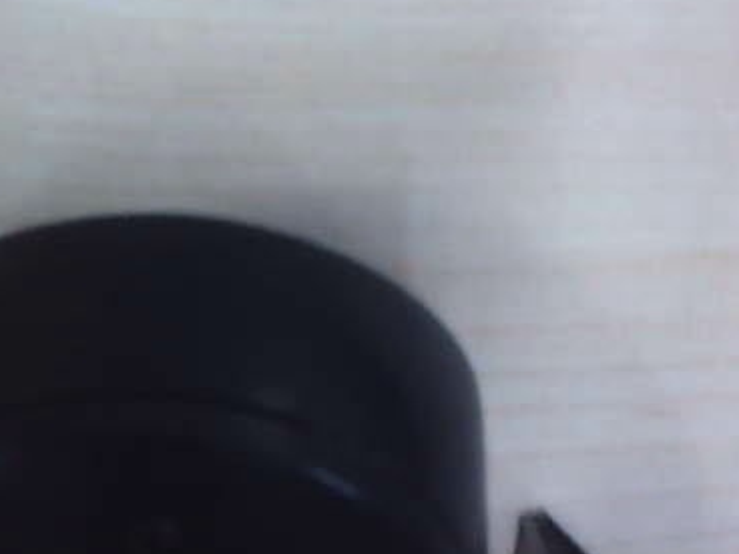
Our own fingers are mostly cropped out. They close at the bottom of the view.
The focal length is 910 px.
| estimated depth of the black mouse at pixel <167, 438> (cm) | 6.9 |
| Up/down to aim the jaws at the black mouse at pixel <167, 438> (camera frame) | up |
